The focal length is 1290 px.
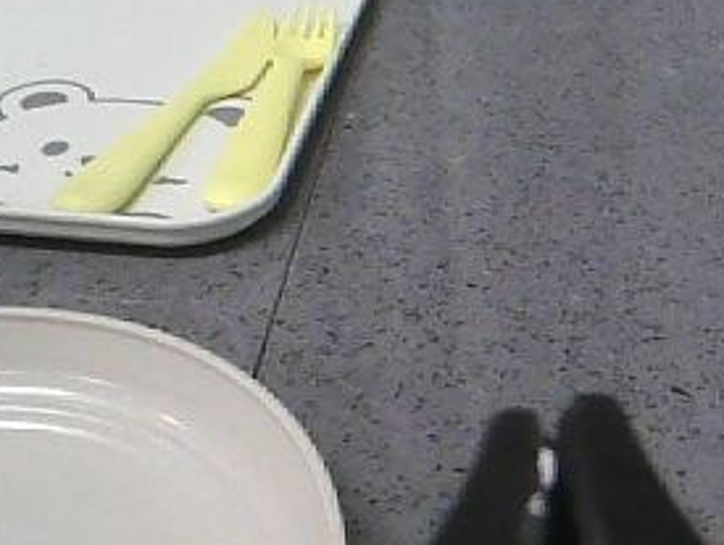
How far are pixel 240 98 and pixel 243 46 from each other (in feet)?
0.143

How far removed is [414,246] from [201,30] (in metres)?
0.184

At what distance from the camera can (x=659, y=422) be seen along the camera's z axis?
0.366m

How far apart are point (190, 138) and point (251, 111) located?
0.024 m

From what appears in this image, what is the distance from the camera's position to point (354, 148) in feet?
1.614

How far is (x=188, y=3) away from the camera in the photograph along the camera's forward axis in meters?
0.591

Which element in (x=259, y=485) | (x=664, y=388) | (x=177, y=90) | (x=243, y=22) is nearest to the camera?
(x=259, y=485)

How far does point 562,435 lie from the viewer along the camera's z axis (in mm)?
106

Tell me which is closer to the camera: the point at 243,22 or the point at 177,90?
the point at 177,90

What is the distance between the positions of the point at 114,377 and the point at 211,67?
20.2cm

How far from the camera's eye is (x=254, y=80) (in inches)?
20.51

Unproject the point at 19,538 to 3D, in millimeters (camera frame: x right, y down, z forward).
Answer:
(-81, 63, 339)

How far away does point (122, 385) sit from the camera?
14.25 inches

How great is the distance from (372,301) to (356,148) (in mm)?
95

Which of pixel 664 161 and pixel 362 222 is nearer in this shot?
pixel 362 222

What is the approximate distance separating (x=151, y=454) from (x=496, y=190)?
0.170 metres

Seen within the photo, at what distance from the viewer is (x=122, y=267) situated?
1.417ft

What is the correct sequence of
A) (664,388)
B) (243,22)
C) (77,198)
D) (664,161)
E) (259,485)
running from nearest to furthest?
1. (259,485)
2. (664,388)
3. (77,198)
4. (664,161)
5. (243,22)

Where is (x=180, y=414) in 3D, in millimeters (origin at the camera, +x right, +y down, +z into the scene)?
(-46, 36, 353)

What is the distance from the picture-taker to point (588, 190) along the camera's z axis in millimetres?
467

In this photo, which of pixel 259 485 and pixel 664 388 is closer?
pixel 259 485

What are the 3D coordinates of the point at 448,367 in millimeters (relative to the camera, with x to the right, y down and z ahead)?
(26, 28, 389)

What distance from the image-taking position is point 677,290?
41.7 centimetres
